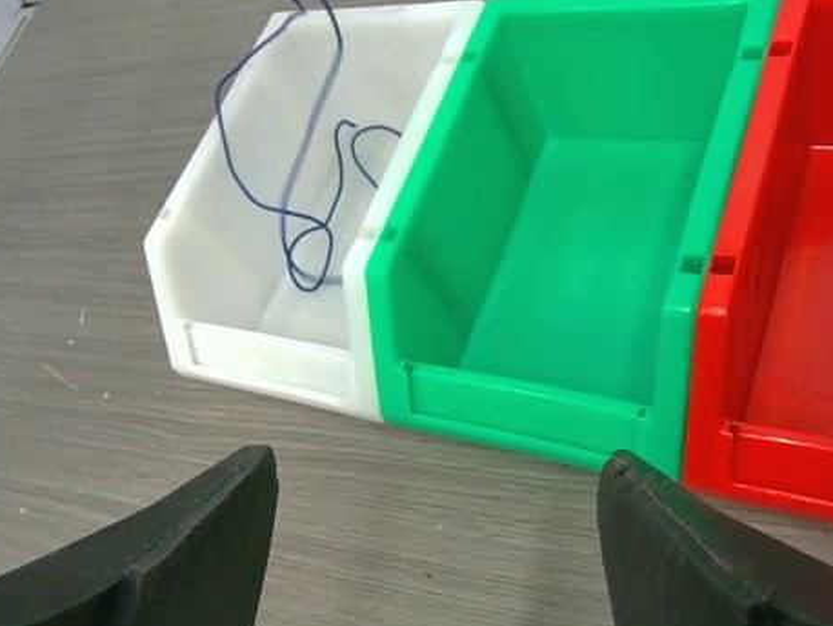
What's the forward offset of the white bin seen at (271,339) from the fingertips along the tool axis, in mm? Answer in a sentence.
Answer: That'd be 148 mm.
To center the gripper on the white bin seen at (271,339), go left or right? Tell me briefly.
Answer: The white bin seen at (271,339)? left.
